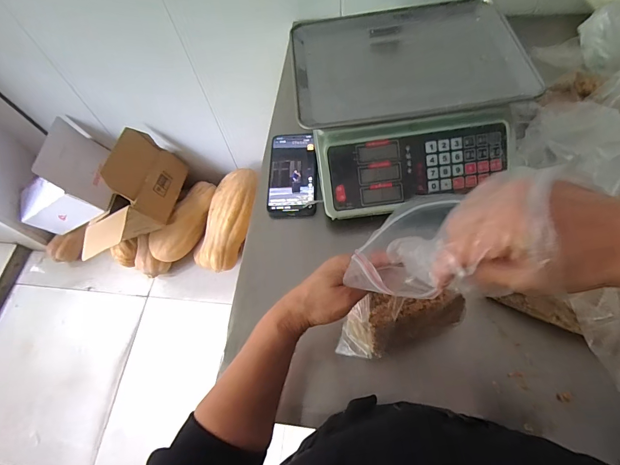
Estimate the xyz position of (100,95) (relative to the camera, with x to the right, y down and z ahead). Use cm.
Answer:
(-63.8, -41.8, 107.6)

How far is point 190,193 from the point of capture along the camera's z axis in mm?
1258

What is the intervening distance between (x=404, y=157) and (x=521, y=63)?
0.202 meters

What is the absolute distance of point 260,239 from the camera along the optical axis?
21.62 inches

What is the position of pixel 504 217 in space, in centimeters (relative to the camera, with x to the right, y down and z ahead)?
(10.4, -0.8, 18.7)

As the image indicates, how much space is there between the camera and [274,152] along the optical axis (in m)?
0.621

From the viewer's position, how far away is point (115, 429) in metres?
1.213

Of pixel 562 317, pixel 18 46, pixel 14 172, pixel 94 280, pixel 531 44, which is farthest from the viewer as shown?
pixel 94 280

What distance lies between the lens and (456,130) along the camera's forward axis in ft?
1.626

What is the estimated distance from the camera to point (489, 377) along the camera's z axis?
441mm

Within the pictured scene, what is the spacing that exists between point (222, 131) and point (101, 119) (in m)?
0.390

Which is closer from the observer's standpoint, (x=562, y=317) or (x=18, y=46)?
(x=562, y=317)

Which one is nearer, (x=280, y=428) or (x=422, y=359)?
(x=280, y=428)

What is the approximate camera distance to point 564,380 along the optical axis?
424mm

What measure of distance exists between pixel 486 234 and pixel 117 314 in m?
1.460

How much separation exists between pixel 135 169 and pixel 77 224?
0.365 m

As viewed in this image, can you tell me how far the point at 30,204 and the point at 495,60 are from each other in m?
1.460

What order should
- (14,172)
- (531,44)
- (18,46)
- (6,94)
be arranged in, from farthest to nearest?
(14,172) > (6,94) > (18,46) > (531,44)

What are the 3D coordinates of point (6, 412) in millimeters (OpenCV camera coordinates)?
(-1028, 609, 1194)

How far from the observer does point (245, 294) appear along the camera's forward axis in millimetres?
522

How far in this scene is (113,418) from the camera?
120.6 centimetres

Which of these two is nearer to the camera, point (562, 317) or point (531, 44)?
point (562, 317)
